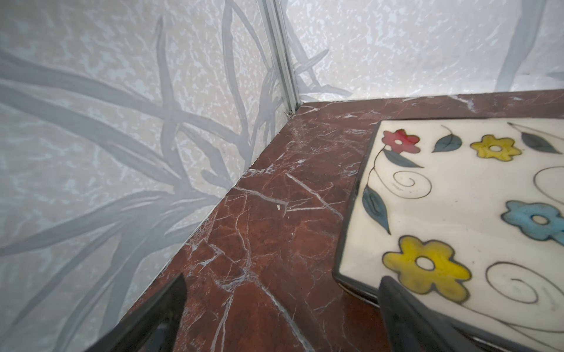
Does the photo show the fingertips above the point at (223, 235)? No.
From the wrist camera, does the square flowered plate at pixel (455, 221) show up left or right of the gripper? The answer is right.
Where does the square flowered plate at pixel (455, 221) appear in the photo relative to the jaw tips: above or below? In the photo, the square flowered plate at pixel (455, 221) is above the jaw tips.
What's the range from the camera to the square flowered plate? Close to 6.0 in.
